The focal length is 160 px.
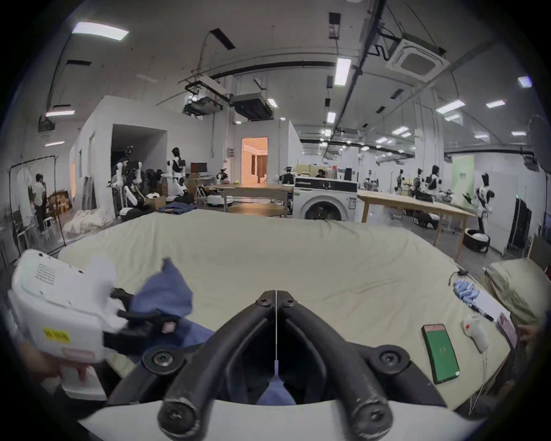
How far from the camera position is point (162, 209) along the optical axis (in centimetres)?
109.1

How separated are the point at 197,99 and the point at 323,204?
5776mm

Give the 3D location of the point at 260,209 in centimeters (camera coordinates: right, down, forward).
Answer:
(-18.6, -13.3, 197.4)

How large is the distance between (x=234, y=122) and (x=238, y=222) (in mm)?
6650

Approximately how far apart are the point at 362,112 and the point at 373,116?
0.699 m

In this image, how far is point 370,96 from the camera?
5.363 meters

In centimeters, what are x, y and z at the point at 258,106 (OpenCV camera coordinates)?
(-55.7, -385.9, 463.3)

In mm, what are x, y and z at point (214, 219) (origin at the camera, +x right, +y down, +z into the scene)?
(-397, -7, 1012)

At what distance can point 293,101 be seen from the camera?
6.870 meters

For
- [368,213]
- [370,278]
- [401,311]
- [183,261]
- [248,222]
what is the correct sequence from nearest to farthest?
[401,311] < [370,278] < [183,261] < [248,222] < [368,213]

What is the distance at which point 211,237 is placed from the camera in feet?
2.396

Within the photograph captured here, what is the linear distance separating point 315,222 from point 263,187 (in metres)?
0.752

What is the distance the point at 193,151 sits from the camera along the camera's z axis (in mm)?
5094

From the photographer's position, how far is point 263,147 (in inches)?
255.30

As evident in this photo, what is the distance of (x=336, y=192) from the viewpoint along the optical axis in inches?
54.19

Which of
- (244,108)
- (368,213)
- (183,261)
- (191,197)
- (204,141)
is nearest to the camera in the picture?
(183,261)

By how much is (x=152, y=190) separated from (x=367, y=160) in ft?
28.340

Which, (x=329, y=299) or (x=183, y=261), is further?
(x=183, y=261)

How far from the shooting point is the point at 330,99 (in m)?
6.345

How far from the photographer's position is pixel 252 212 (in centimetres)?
182.7

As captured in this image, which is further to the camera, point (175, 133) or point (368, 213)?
point (175, 133)

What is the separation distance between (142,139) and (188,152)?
5.856ft

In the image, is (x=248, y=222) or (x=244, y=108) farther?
(x=244, y=108)
